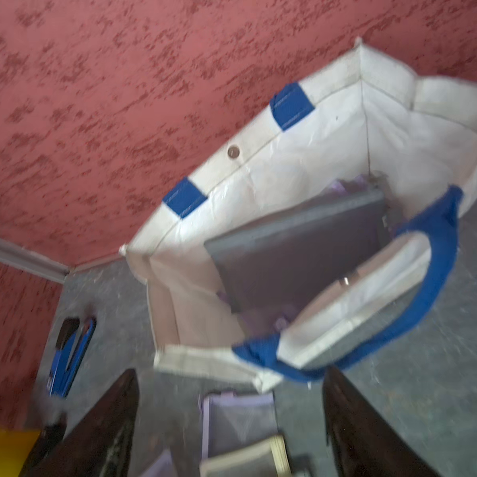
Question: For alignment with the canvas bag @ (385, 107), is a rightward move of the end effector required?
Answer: yes

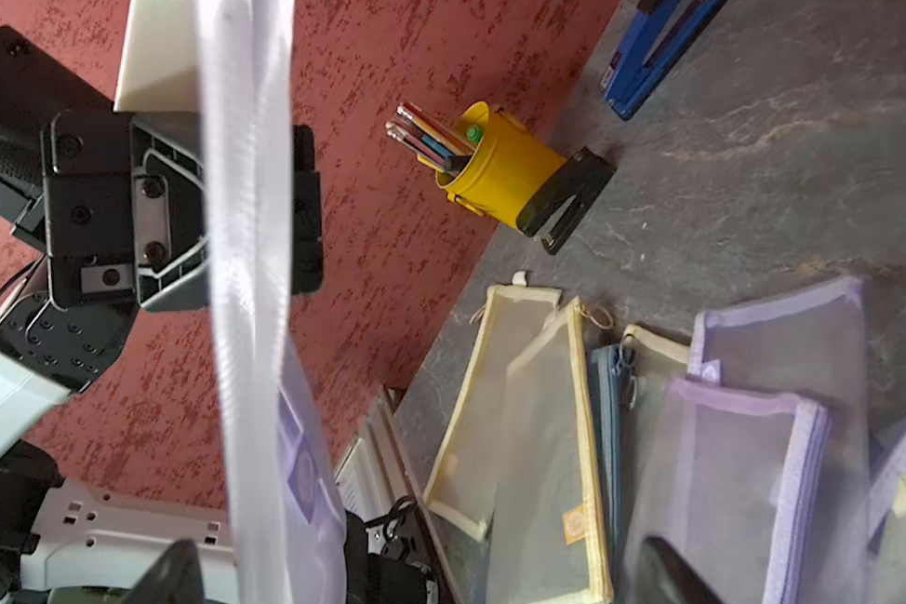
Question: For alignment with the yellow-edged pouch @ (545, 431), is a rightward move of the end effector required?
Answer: yes

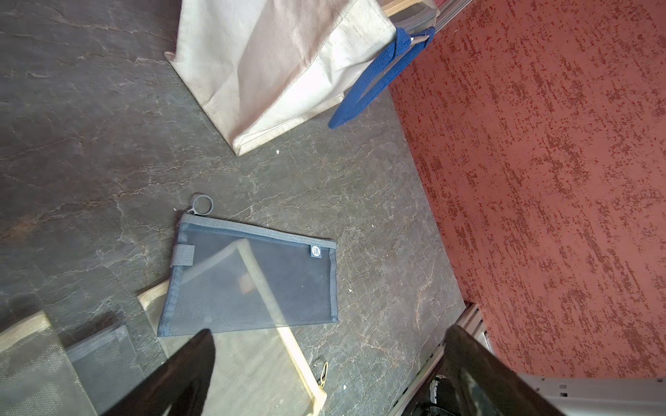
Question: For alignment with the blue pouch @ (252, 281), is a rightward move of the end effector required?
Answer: no

